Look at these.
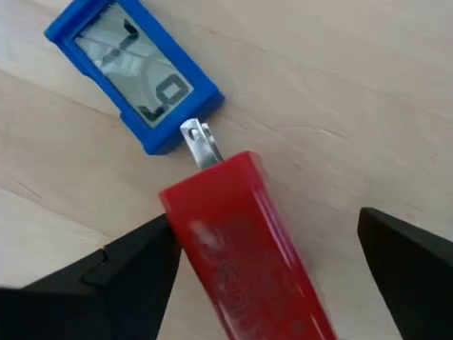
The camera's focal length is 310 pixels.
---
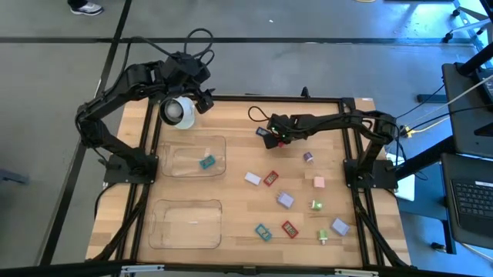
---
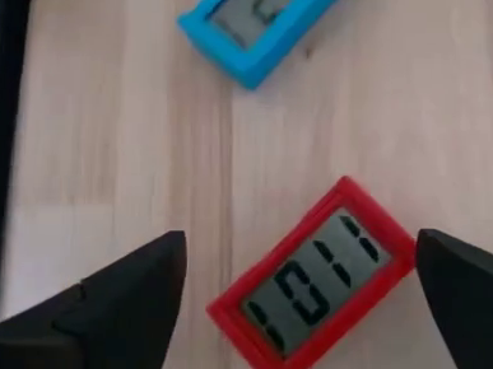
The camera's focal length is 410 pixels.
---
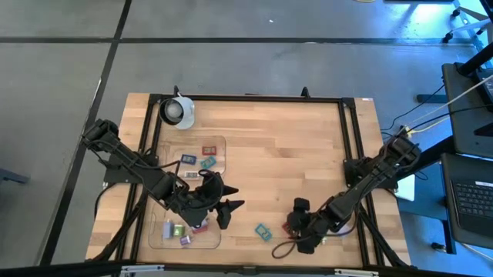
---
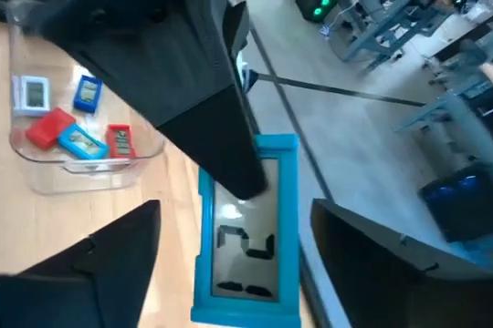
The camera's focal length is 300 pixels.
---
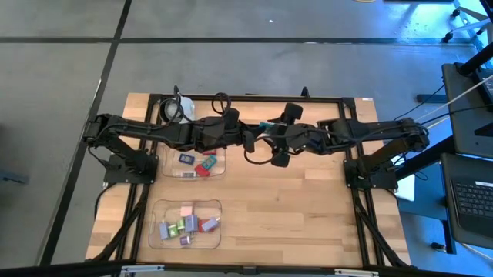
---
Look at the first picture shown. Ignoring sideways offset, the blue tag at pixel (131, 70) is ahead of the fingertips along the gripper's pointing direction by 2.9 cm.
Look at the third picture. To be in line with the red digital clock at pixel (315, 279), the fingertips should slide 0.4 cm right.
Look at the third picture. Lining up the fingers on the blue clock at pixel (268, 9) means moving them 1.0 cm left and 6.1 cm up.
